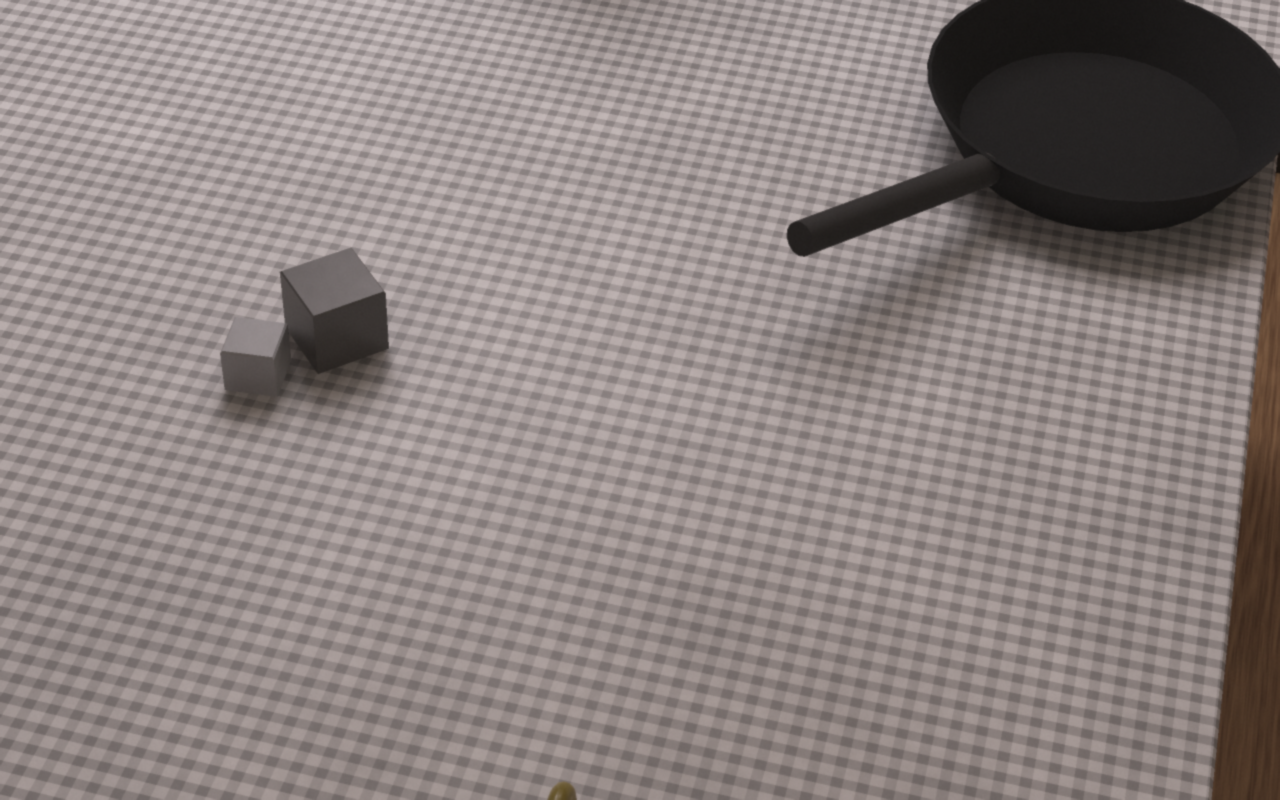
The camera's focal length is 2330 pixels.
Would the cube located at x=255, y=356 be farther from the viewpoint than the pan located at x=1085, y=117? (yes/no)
No
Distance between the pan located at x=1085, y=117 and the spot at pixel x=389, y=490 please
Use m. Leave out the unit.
0.57
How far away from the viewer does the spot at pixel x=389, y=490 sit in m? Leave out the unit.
1.31
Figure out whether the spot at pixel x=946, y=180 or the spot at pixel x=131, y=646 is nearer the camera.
spot at pixel x=131, y=646
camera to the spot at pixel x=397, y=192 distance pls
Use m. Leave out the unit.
1.50
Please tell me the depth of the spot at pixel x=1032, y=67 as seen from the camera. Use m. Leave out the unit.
1.61
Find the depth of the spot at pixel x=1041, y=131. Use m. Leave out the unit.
1.56
